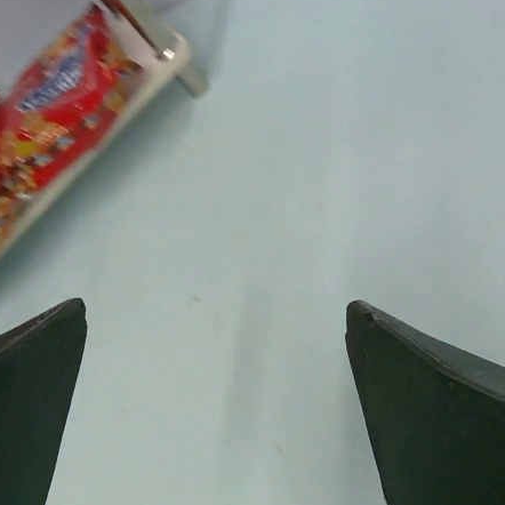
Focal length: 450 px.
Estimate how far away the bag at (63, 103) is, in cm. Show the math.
True size ≈ 17.4 cm
Endpoints: (0, 167), (119, 48)
Size in the image = √((119 − 0)² + (167 − 48)²) = 168 px
Depth = focal length × true size ÷ size in the image = 450 × 17.4 ÷ 168 = 46.6 cm
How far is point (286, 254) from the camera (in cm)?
35.4
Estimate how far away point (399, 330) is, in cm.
11.1
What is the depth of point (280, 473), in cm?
28.8
